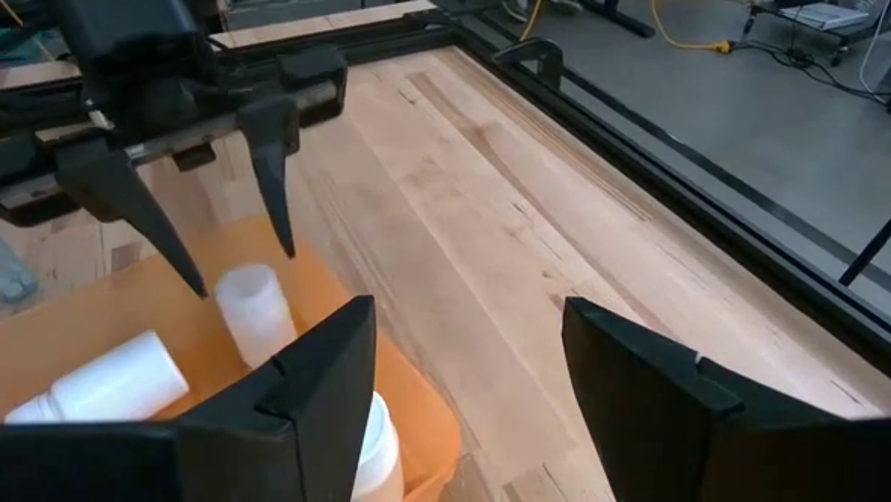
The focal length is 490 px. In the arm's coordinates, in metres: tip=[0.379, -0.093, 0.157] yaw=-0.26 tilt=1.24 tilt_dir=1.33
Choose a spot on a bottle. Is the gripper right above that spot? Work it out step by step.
Bottle: at (379, 480)
Spot straight below the gripper: below the picture
Error right in the picture ≈ -0.036 m
Error up in the picture ≈ 0.009 m
Picture right, in the arm's axes = (cos(yaw), sin(yaw)) = (cos(-0.26), sin(-0.26)) = (0.966, -0.257)
Picture up, in the arm's axes = (-sin(yaw), cos(yaw)) = (0.257, 0.966)
Move = error right × picture right + error up × picture up = -0.036 × (0.966, -0.257) + 0.009 × (0.257, 0.966) = (-0.032, 0.018) m
Goal = tip + move = (0.379, -0.093) + (-0.032, 0.018) = (0.347, -0.075) m
Length of the move = √((-0.032)² + 0.018²) = 0.037 m
Lined up (within 0.02 m)? 0.037 ≥ 0.02, so no
